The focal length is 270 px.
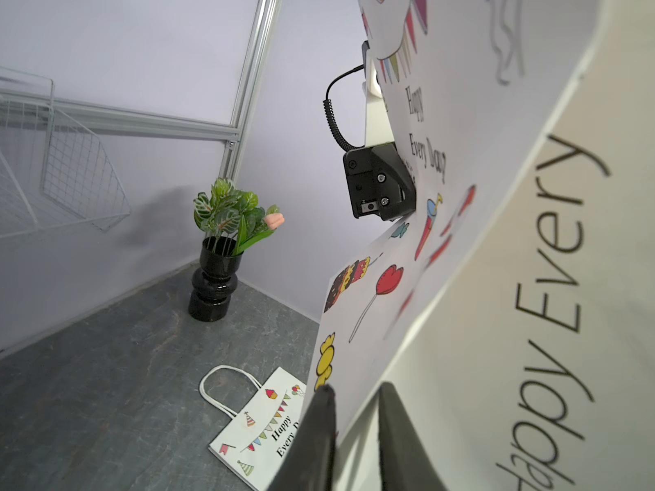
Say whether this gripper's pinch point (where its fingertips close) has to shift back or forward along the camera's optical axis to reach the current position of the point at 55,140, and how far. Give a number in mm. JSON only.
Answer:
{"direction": "forward", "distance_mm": 334}

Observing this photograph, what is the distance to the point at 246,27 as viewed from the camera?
2.280 ft

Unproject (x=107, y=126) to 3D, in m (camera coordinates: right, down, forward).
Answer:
(-0.366, -0.188, 0.492)

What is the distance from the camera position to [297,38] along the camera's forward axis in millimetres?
713

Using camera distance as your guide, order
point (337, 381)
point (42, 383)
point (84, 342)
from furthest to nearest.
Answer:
point (84, 342) → point (42, 383) → point (337, 381)

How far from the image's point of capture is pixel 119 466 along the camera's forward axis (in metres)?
0.423

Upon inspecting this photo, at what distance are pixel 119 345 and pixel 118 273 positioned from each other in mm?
162

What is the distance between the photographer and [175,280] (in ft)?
2.579

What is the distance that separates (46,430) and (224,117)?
66.9cm

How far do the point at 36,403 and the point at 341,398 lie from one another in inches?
23.37

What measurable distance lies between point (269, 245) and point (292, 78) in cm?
44.1

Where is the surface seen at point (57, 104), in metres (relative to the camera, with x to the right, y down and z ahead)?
(-0.377, -0.187, 0.418)

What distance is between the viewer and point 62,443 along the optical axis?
42.5 cm

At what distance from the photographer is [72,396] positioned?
0.479m

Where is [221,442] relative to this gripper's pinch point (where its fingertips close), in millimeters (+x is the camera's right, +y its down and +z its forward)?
(-184, 262, 390)

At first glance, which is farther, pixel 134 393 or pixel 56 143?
pixel 134 393

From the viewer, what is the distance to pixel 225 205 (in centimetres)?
64.6

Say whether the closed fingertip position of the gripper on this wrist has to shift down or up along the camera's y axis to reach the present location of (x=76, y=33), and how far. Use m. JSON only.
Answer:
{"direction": "up", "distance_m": 0.332}

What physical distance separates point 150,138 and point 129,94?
0.289 ft

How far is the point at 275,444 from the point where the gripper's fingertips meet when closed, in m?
0.514

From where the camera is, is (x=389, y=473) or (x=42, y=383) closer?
(x=389, y=473)

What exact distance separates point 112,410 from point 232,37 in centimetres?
75.2

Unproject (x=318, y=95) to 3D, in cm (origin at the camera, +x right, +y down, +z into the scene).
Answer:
(-1.9, -37.1, 72.8)

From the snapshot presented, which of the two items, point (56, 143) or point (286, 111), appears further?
point (286, 111)

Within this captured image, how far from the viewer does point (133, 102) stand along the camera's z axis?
20.88 inches

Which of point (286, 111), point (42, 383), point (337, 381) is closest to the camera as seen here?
point (337, 381)

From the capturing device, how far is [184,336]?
646mm
